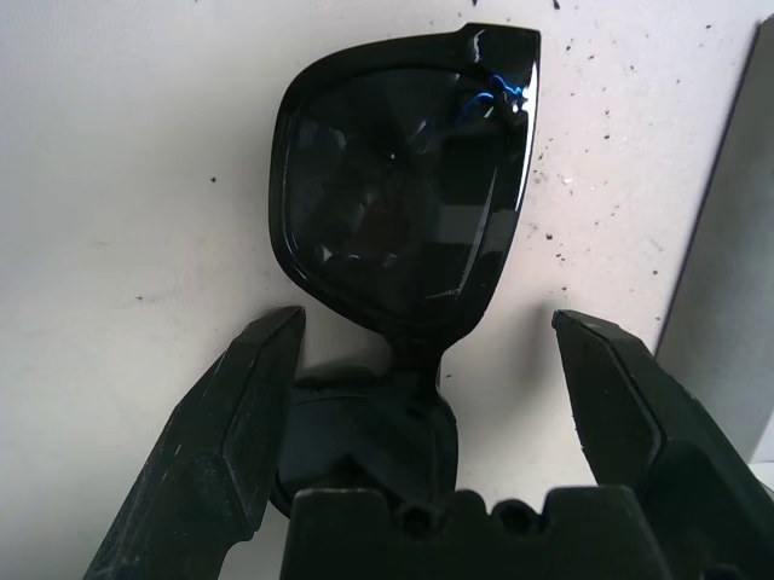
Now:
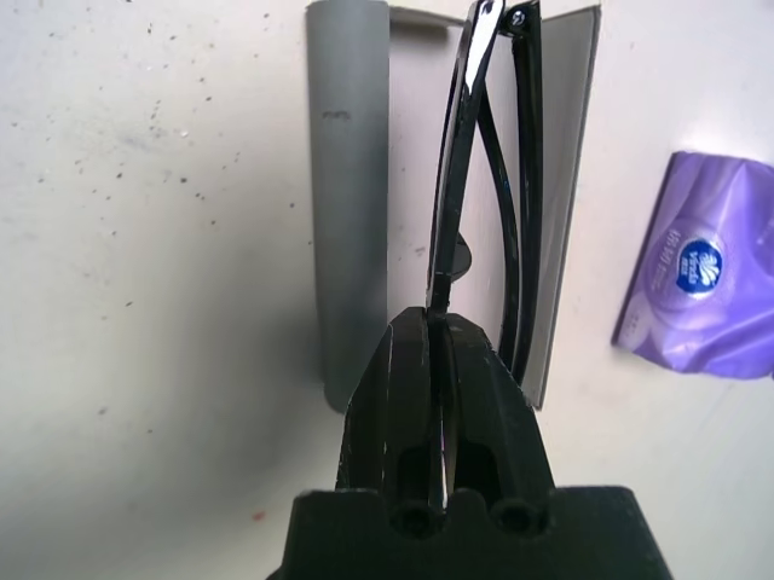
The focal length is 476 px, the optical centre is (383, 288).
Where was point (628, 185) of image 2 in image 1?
out of view
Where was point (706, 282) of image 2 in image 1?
out of view
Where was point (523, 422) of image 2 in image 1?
on the gripper
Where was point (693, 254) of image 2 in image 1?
out of view
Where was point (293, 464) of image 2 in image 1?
hidden
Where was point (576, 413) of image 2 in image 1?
out of view
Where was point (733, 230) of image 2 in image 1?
out of view
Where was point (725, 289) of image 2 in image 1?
out of view
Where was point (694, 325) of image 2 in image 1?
out of view
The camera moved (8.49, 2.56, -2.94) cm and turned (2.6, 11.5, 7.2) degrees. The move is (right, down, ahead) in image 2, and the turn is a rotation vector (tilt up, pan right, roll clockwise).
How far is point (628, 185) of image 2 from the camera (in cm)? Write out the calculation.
In image 1: out of view, so can't triangulate
Depth ≈ 25.1 cm
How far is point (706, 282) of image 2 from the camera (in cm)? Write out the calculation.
In image 1: out of view, so can't triangulate
Depth ≈ 23.8 cm
